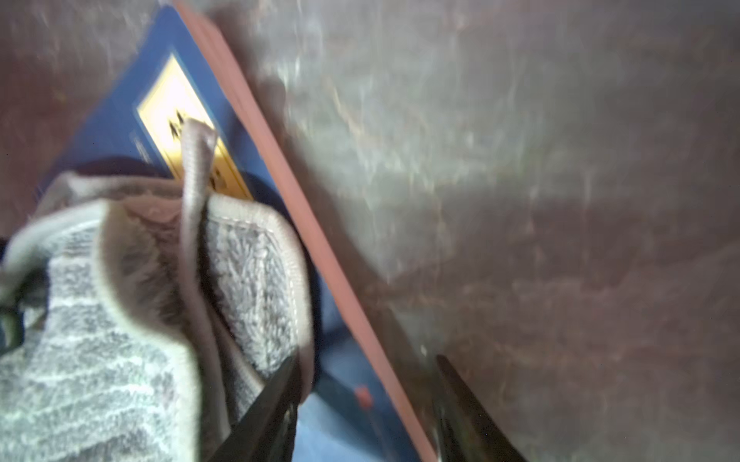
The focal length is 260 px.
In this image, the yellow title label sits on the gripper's left.
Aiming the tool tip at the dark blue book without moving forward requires 6.9 cm left and 9.1 cm up.
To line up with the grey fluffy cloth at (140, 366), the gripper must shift left.
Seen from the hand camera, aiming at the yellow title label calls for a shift up.
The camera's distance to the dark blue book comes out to 9.7 cm.
